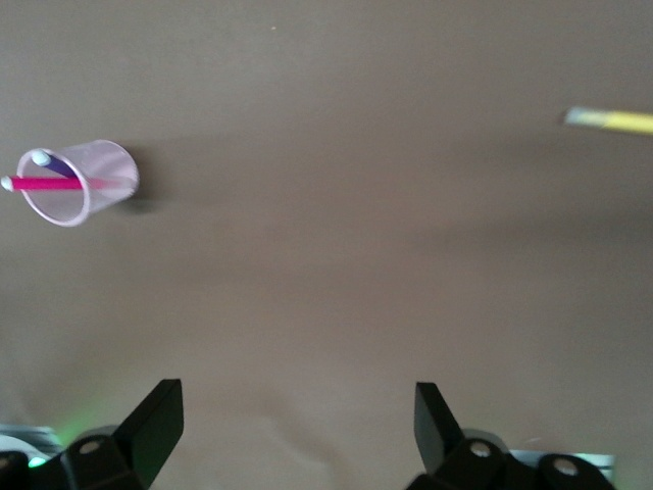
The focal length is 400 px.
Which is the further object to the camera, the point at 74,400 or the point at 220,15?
the point at 74,400

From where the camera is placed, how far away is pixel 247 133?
480 mm

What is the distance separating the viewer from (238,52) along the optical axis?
444mm

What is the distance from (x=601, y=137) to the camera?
407 millimetres

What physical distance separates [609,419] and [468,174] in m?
0.408

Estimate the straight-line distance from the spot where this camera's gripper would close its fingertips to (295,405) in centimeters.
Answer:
53.1

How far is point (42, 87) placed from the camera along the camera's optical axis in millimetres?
508

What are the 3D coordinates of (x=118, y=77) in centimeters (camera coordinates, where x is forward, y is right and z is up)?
(48.3, -25.9, 20.9)

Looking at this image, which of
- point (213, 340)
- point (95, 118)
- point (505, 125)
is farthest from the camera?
point (213, 340)

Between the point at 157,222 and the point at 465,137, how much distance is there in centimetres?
42.2

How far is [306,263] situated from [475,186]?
0.774ft

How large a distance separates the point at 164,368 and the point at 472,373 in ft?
1.651

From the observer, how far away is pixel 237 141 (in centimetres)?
48.7

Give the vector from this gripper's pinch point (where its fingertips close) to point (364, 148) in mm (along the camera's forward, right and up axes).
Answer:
(296, 52, 174)

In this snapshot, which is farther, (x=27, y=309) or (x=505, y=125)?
(x=27, y=309)

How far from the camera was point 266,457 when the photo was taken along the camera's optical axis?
0.723m

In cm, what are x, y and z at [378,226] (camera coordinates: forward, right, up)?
(49.5, 6.1, 2.6)

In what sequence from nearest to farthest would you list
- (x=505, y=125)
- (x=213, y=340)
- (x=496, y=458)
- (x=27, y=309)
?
(x=496, y=458) → (x=505, y=125) → (x=213, y=340) → (x=27, y=309)

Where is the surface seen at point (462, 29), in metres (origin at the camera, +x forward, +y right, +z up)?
(0.392, 0.134, 0.218)

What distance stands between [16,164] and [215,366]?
422mm

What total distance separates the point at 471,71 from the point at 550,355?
1.234 feet

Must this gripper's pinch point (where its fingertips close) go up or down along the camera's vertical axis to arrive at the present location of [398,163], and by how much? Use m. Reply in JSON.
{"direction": "up", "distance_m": 0.156}

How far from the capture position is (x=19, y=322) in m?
0.703

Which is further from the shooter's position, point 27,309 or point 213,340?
point 27,309

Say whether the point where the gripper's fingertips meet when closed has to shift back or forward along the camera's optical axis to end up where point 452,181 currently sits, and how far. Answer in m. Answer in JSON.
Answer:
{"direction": "forward", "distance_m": 0.291}

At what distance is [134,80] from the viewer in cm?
48.0

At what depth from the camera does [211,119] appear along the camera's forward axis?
0.482 meters
